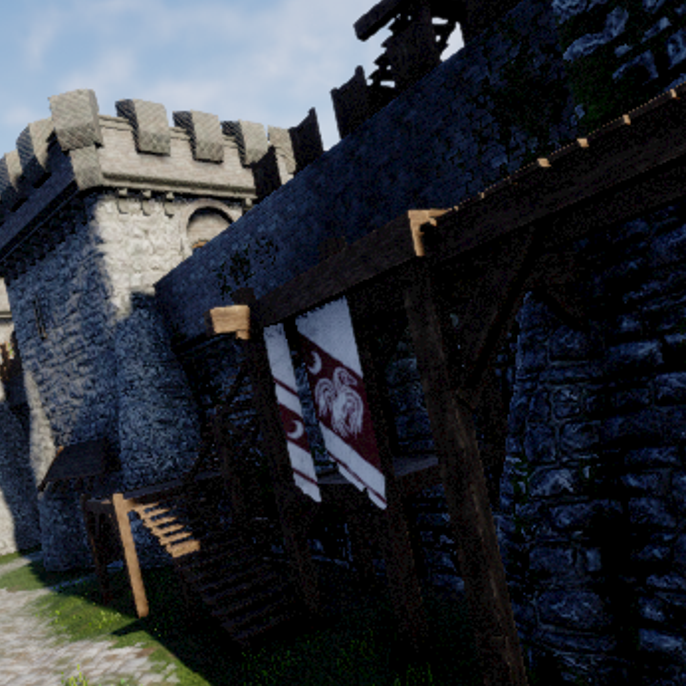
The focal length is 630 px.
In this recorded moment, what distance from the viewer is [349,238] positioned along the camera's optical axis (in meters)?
14.8

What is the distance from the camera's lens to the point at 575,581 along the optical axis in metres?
7.20

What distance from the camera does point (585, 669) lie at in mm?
7089

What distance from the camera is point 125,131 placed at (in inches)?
926

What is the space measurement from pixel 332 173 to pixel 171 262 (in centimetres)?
1129

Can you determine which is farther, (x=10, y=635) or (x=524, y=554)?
(x=10, y=635)

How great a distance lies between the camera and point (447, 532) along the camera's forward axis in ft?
46.2

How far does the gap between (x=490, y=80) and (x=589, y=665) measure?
30.2 feet

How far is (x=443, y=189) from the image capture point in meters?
12.6

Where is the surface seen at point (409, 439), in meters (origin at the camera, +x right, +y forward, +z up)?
(1.48, 14.69, -2.27)

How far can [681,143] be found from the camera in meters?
4.35

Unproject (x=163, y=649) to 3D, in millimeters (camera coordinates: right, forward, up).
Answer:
(-3767, 12342, -6414)

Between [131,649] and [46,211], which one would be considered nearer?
[131,649]

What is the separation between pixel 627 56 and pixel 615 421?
3970mm

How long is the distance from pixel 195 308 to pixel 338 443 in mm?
13739

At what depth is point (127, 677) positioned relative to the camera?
36.7ft

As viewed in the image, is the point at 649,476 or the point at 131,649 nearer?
the point at 649,476

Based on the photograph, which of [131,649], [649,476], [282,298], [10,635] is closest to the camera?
[649,476]

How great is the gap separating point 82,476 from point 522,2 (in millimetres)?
20847

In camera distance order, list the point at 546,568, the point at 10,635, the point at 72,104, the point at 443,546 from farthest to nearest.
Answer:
the point at 72,104, the point at 10,635, the point at 443,546, the point at 546,568

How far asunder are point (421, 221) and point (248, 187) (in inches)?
881

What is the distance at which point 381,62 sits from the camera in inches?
624

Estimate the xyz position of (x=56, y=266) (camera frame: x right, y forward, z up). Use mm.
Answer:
(-11592, 25073, 3012)
